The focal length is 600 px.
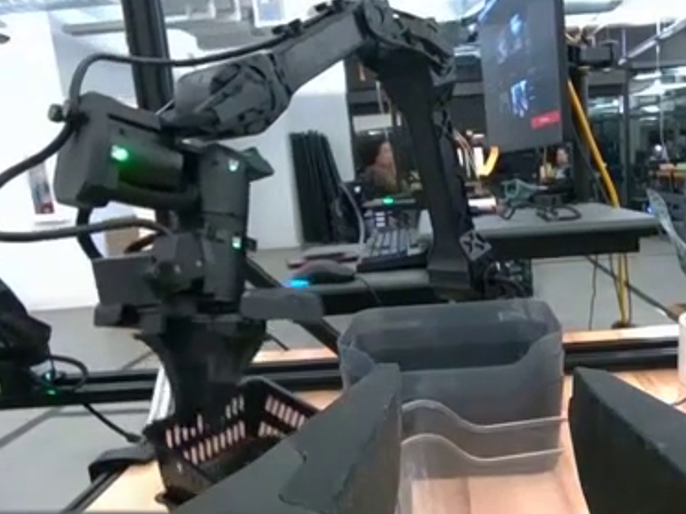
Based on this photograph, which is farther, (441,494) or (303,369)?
(303,369)

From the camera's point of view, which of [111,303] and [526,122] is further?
[526,122]

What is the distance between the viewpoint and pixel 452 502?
443mm

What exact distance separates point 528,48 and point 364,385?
3.809ft

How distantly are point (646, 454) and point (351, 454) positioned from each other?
0.123 feet

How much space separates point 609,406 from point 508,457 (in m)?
0.434

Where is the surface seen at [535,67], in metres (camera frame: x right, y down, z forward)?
(0.359, -0.354, 1.083)

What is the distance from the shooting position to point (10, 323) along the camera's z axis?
0.766 m

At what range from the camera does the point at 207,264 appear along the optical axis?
44.1cm

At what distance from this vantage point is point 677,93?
4375 mm

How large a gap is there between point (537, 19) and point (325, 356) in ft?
2.373

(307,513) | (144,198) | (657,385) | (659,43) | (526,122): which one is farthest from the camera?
(659,43)

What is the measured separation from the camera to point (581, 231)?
1010 mm

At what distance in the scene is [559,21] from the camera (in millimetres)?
990

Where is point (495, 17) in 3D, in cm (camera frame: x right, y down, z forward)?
(33.5, -52.5, 129.2)

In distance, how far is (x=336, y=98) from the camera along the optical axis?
4.728m

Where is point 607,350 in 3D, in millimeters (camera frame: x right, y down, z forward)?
(332, 118, 705)

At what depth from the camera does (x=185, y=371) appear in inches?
18.17

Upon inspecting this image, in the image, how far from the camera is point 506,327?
54.9 cm

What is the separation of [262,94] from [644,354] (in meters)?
0.524

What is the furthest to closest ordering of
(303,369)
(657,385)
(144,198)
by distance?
(303,369) > (657,385) > (144,198)

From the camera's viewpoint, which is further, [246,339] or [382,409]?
[246,339]

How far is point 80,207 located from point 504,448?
0.363 m
